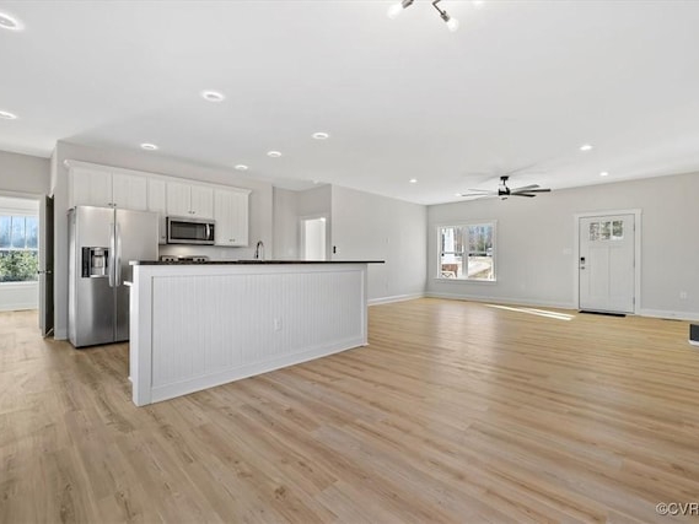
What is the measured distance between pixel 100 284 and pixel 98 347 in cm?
81

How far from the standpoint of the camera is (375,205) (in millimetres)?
8403

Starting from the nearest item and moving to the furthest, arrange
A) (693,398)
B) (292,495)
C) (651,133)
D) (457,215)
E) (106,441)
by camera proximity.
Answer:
1. (292,495)
2. (106,441)
3. (693,398)
4. (651,133)
5. (457,215)

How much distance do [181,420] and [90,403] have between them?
874 millimetres

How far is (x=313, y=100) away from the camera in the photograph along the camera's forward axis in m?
3.32

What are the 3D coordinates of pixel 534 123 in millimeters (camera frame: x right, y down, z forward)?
(2079, -1560, 3939)

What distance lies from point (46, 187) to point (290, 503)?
6.07m

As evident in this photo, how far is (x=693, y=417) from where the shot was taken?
8.08 ft

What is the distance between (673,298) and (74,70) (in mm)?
9265

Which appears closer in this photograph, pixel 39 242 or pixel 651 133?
pixel 651 133

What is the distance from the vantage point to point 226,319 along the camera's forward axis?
10.2 feet

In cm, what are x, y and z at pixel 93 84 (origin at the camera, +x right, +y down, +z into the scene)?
(-226, -157, 298)

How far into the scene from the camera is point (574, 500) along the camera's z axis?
5.32ft

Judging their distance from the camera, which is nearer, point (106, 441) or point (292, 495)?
point (292, 495)

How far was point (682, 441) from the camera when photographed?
84.9 inches

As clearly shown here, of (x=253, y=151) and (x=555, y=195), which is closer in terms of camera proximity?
(x=253, y=151)

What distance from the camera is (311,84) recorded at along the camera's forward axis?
3019 millimetres

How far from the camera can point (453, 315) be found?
6.70m

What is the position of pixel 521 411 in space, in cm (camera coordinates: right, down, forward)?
(124, 109, 254)

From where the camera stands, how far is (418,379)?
319 cm

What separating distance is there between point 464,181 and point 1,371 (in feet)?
23.6

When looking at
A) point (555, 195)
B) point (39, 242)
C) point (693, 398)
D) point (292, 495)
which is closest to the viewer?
point (292, 495)

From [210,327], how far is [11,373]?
2.10 metres
